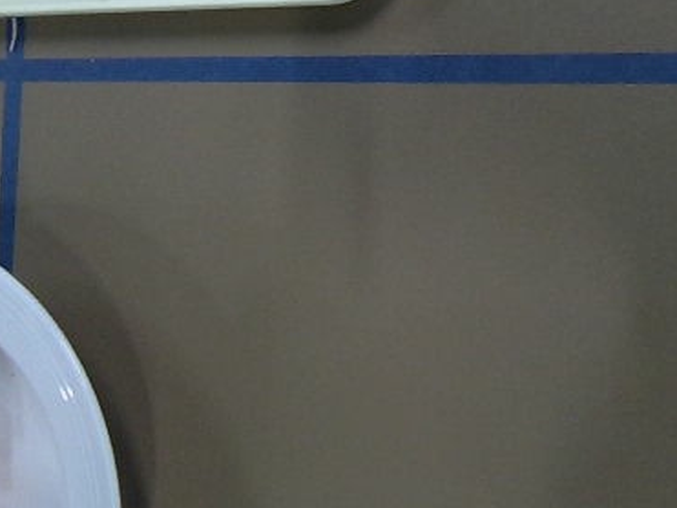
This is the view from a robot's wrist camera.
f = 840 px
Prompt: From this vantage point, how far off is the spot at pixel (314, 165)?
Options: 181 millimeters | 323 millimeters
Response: 323 millimeters

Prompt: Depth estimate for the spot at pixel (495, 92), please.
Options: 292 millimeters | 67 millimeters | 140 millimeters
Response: 292 millimeters

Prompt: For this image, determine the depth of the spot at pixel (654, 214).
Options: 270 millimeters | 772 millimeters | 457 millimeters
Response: 270 millimeters

